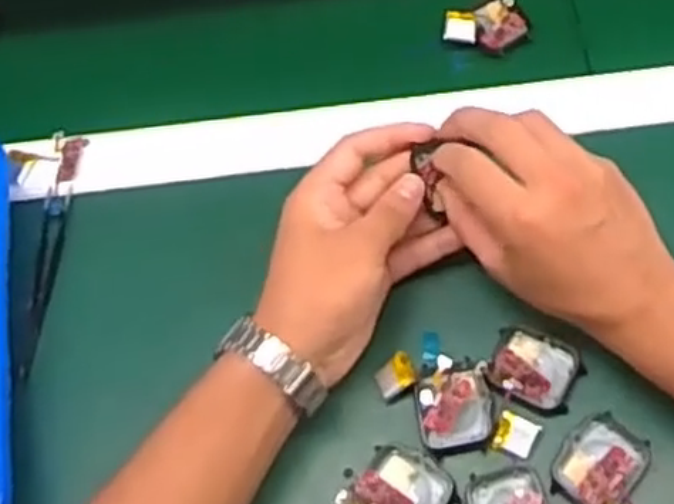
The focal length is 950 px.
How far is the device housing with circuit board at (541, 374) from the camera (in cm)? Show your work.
Opposite edges: (492, 352), (572, 387)
True size ≈ 4.6 cm
Size in pixels = √((572 − 492)² + (387 − 352)²) = 87 px
Depth = focal length × true size ÷ size in pixels = 950 × 4.6 ÷ 87 = 50.2 cm
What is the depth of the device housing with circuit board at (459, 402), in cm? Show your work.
Opposite edges: (454, 364), (454, 452)
True size ≈ 4.6 cm
Size in pixels = 452 − 364 = 88 px
Depth = focal length × true size ÷ size in pixels = 950 × 4.6 ÷ 88 = 49.7 cm
